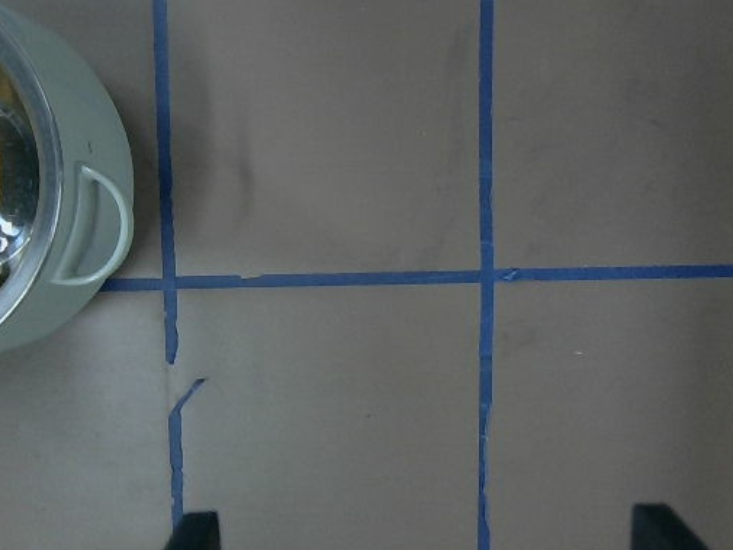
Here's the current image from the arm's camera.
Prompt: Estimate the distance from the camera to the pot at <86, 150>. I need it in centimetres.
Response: 40.3 centimeters from the camera.

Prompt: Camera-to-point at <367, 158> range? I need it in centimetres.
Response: Close to 50.9 centimeters.

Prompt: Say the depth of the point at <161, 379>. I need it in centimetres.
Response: 52.4 centimeters.

